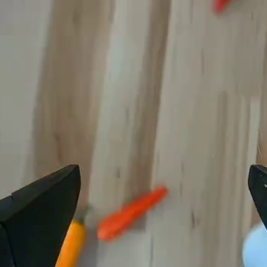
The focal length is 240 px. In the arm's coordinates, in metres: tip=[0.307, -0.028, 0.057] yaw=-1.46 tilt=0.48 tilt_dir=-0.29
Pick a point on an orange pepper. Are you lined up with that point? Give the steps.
Orange pepper: pixel (131, 214)
Where the gripper would land: (140, 170)
Gap right in the picture ≈ -0.008 m
Gap up in the picture ≈ -0.029 m
Picture right, in the arm's axes = (cos(yaw), sin(yaw)) = (cos(-1.46), sin(-1.46)) = (0.111, -0.994)
Picture up, in the arm's axes = (-sin(yaw), cos(yaw)) = (0.994, 0.111)
Move = gap right · picture right + gap up · picture up = -0.008 · (0.111, -0.994) + (-0.029) · (0.994, 0.111) = (-0.030, 0.005) m
Goal = tip + move = (0.307, -0.028) + (-0.030, 0.005) = (0.277, -0.023) m
Length of the move = √((-0.030)² + 0.005²) = 0.030 m
Lined up (within 0.02 m)? 0.030 ≥ 0.02, so no
